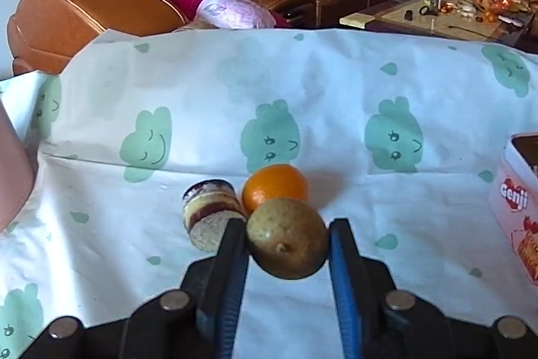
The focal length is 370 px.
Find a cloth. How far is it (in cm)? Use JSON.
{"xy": [150, 117], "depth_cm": 27.9}
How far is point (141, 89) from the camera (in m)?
0.285
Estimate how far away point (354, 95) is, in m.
0.281
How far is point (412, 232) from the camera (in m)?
0.207
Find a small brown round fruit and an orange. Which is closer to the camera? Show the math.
Small brown round fruit: pixel (285, 232), depth ≈ 10.6 cm
Orange: pixel (275, 180), depth ≈ 21.1 cm
Comparison: 10.6 < 21.1
Answer: small brown round fruit
